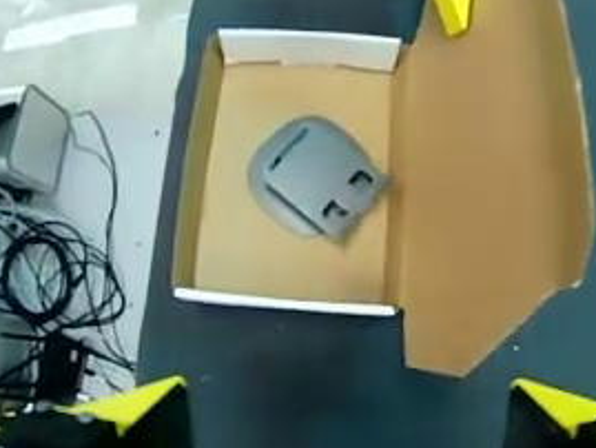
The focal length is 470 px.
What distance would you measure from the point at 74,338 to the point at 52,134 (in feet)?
1.673

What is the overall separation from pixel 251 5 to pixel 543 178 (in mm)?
325

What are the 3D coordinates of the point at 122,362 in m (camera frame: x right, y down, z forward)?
(-0.411, 0.321, 0.994)

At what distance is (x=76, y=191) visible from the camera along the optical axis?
1.099 meters

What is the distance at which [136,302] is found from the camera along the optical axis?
102.4 centimetres

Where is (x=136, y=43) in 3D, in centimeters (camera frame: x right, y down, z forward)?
(-51.2, -55.2, 130.5)

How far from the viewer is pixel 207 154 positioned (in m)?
0.354

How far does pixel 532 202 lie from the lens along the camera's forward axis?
0.528ft

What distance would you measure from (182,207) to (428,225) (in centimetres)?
16.8

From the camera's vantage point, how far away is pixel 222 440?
0.312 m

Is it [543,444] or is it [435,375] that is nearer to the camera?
[543,444]

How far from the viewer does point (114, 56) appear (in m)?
1.302

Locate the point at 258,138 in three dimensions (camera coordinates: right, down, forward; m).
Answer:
(-0.031, -0.066, 0.356)

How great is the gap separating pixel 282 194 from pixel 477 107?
0.152 metres

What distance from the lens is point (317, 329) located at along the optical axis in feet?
1.055

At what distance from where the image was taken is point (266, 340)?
0.324 metres

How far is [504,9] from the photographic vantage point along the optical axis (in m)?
0.200

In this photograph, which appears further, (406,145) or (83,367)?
(83,367)

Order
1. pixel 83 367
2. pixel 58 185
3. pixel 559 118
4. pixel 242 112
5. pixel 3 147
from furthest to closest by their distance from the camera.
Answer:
pixel 58 185
pixel 83 367
pixel 3 147
pixel 242 112
pixel 559 118

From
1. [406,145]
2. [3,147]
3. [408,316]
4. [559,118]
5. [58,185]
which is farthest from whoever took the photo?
[58,185]

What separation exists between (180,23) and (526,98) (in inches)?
52.80

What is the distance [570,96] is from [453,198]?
4.01 inches

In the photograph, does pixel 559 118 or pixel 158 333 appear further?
pixel 158 333
